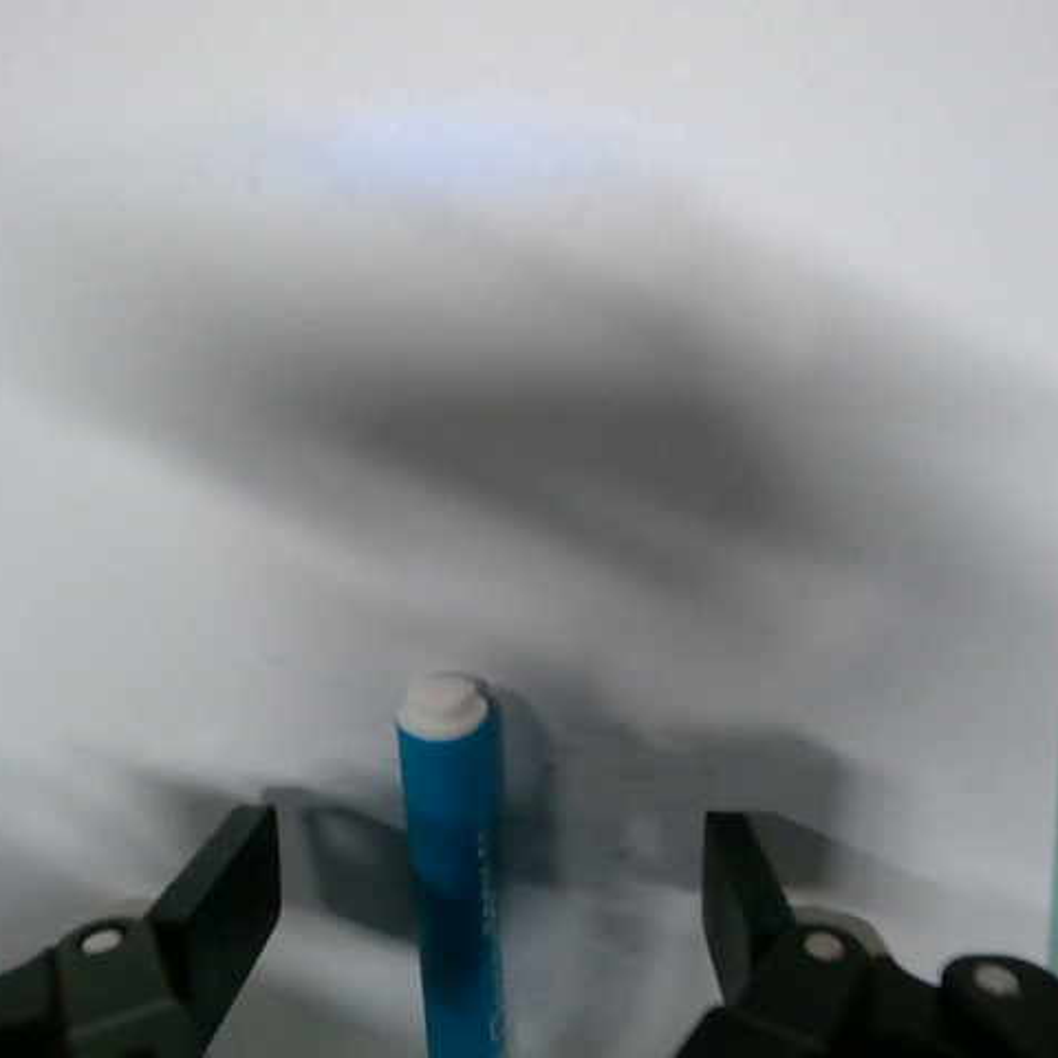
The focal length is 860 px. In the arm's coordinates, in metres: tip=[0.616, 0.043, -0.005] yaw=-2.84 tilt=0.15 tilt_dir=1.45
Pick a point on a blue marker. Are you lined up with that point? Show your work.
Blue marker: pixel (450, 884)
Spot straight below the gripper: (498, 843)
Offset right in the picture ≈ -0.006 m
Offset up in the picture ≈ 0.003 m
Picture right, in the arm's axes = (cos(yaw), sin(yaw)) = (cos(-2.84), sin(-2.84)) = (-0.955, -0.297)
Picture up, in the arm's axes = (-sin(yaw), cos(yaw)) = (0.297, -0.955)
Move = offset right × picture right + offset up × picture up = -0.006 × (-0.955, -0.297) + 0.003 × (0.297, -0.955) = (0.007, -0.001) m
Goal = tip + move = (0.616, 0.043) + (0.007, -0.001) = (0.623, 0.042) m
Length of the move = √(0.007² + (-0.001)²) = 0.007 m
Lined up (within 0.02 m)? 0.007 < 0.02, so yes
